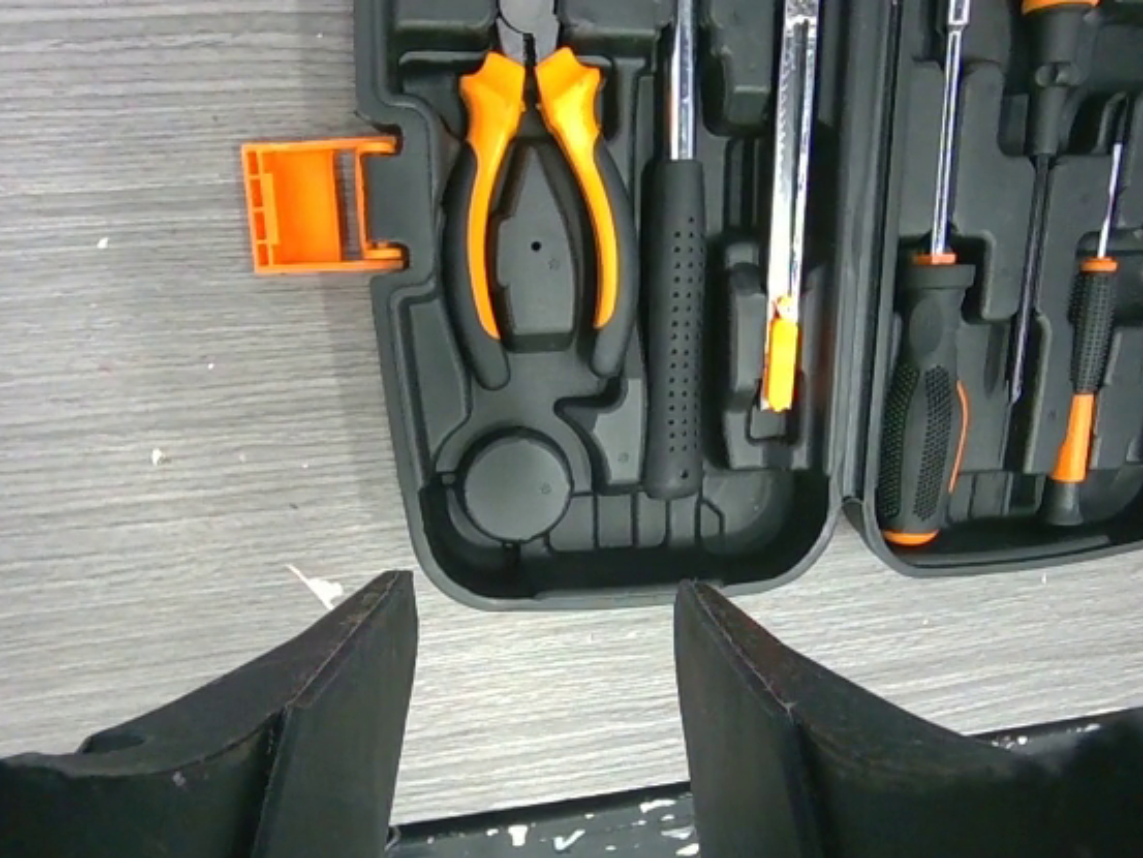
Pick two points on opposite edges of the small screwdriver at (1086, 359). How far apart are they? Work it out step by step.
Physical span ≈ 13.1 cm
Edges: (1063, 527), (1117, 142)
Span in the image = √((1117 − 1063)² + (527 − 142)²) = 389 px
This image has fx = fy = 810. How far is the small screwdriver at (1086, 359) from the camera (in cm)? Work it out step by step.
Distance from the camera = focal length × physical span / span in the image = 810 × 13.1 / 389 = 27.3 cm
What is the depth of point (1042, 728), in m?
0.36
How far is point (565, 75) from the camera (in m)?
0.23
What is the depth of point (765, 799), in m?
0.08
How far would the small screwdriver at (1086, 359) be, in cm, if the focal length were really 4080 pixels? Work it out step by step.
Distance from the camera = focal length × physical span / span in the image = 4080 × 13.1 / 389 = 137.4 cm
